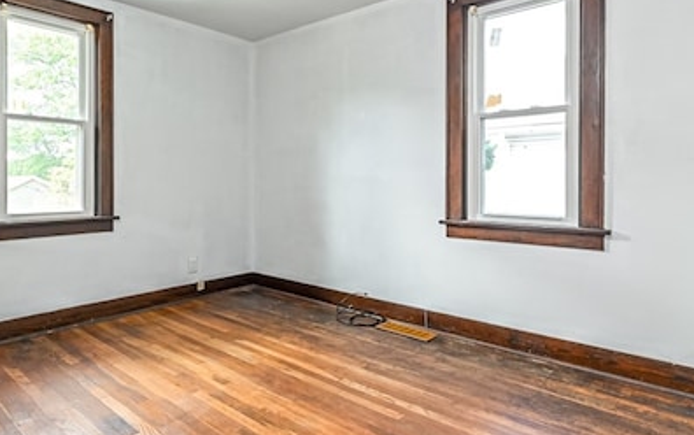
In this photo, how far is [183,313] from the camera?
3.99m

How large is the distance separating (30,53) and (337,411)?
3.23 metres

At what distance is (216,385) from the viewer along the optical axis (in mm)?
2648

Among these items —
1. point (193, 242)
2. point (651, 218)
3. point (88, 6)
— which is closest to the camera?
point (651, 218)

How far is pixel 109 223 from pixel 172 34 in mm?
1794

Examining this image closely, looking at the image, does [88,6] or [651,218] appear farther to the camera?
[88,6]

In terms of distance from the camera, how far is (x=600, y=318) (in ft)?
10.3

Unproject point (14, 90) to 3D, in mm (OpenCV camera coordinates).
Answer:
(-2366, -906, 3185)

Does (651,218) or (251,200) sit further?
(251,200)

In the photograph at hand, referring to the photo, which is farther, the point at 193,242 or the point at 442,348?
the point at 193,242

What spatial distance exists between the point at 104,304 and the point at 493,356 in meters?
2.93

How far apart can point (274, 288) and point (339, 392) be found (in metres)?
2.38

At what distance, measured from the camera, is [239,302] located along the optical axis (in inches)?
173

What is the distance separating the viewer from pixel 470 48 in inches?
142

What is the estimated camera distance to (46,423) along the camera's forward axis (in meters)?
2.11

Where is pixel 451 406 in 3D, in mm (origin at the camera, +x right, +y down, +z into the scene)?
(504, 946, 2562)

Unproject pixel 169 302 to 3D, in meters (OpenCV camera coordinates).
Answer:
(-1.62, 0.77, 4.24)

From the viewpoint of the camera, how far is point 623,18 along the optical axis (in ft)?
9.98

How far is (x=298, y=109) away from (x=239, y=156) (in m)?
0.82

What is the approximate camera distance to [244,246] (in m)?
5.01

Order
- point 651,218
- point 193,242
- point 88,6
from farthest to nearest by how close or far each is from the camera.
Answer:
point 193,242, point 88,6, point 651,218

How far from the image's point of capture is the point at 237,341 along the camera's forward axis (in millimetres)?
3375

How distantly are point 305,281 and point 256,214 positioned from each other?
94cm
